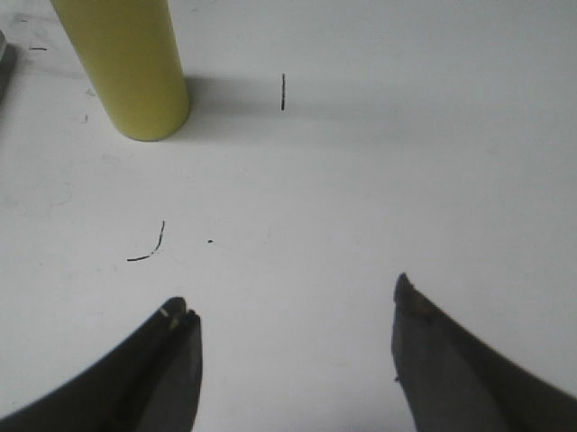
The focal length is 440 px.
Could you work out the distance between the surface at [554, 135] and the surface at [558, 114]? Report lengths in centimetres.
2.3 cm
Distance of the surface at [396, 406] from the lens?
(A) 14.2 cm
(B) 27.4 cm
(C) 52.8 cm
B
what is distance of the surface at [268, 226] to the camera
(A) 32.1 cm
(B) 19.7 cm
A
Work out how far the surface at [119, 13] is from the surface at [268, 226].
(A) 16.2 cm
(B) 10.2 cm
A
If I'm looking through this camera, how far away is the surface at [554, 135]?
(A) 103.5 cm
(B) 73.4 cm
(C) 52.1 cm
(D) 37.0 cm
D
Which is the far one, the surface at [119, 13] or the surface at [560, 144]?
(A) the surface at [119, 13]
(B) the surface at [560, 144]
B
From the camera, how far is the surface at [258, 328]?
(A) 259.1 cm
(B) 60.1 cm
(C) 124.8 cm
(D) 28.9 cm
D
